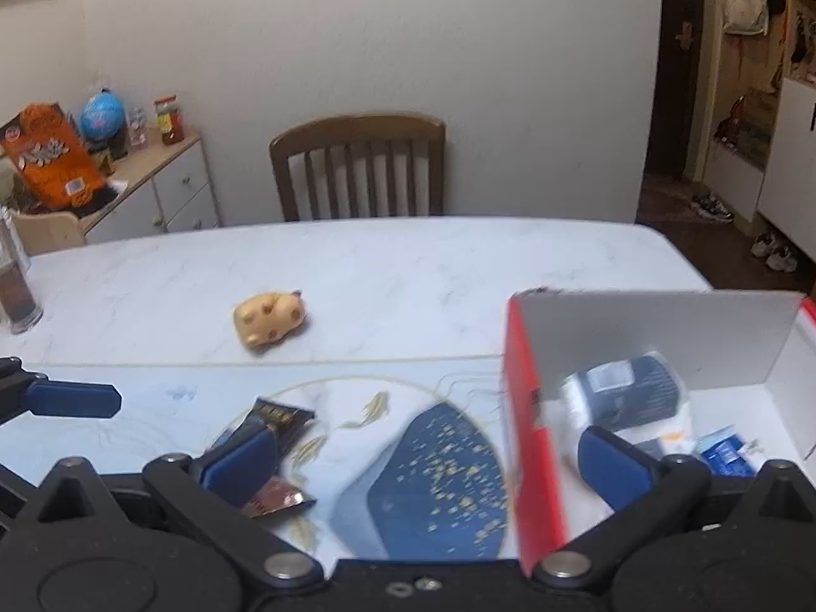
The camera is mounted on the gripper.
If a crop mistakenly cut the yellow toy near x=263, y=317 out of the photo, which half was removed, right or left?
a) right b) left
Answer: b
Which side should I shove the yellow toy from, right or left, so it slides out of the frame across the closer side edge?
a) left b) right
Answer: b
